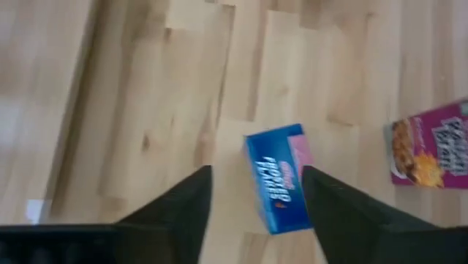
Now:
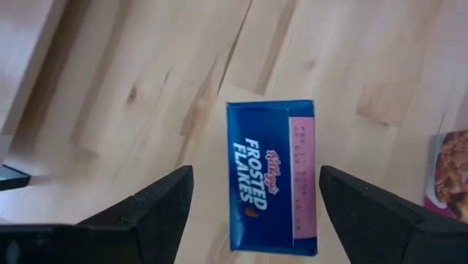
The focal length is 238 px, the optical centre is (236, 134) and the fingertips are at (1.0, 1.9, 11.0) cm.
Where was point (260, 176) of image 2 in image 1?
[281, 180]
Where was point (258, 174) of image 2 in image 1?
[279, 178]
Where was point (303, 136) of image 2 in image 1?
[301, 147]
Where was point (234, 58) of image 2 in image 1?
[225, 96]
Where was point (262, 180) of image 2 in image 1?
[283, 182]
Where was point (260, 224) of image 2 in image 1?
[288, 212]
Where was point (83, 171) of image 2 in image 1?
[113, 216]
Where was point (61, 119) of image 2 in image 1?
[85, 177]
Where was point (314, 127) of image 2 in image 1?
[306, 140]
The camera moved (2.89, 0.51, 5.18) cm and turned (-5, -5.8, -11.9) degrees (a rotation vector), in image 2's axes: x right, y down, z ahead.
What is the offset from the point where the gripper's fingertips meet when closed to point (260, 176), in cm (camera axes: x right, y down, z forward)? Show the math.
Match in image 1: (281, 180)
Lens distortion: small
Corrected for the turn = (281, 180) rotated by (5, 5.8, 11.9) degrees = (297, 170)
Parallax in x = 297 - 260 = 37 px
Pixels from centre = 297 - 236 = 61 px
Depth = (focal length · move right - pixels from centre · move ahead) / parallax = (238 · 2.89 - 61 · 5.18) / 37 = (687.82 - 315.98) / 37 = 371.84 / 37 = 10.0 cm
Right of the camera = (x - centre x) · depth / focal length = (260 - 236) · 10.0 / 238 = 1.0 cm
Down from the camera = (y - centre y) · depth / focal length = (176 - 134) · 10.0 / 238 = 1.8 cm
Offset = (right, down, depth) - fingertips = (1.0, 1.8, 10.0) - (1.0, 1.9, 11.0) = (0.0, -0.1, -1.0) cm
Between the fingers? yes
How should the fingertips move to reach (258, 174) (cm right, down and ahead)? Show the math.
Match in image 1: (279, 178)
Lens distortion: small
Corrected for the turn = (279, 178) rotated by (5, 5.8, 11.9) degrees = (295, 168)
Parallax in x = 295 - 258 = 37 px
Pixels from centre = 295 - 236 = 59 px
Depth = (focal length · move right - pixels from centre · move ahead) / parallax = (238 · 2.89 - 59 · 5.18) / 37 = (687.82 - 305.62) / 37 = 382.2 / 37 = 10.3 cm
Right of the camera = (x - centre x) · depth / focal length = (258 - 236) · 10.3 / 238 = 1.0 cm
Down from the camera = (y - centre y) · depth / focal length = (174 - 134) · 10.3 / 238 = 1.7 cm
Offset = (right, down, depth) - fingertips = (1.0, 1.7, 10.3) - (1.0, 1.9, 11.0) = (0.0, -0.2, -0.7) cm
Between the fingers? yes
